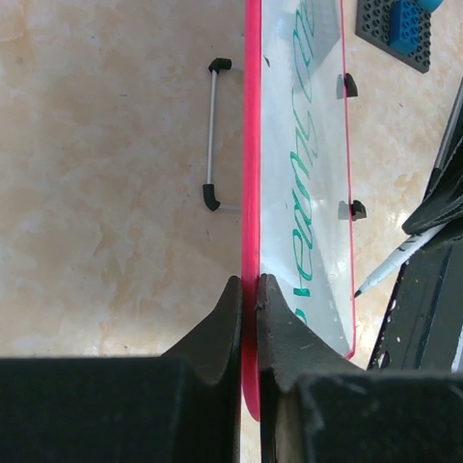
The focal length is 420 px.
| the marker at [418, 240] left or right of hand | Right. |
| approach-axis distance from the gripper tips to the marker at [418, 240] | 9.2 centimeters. |
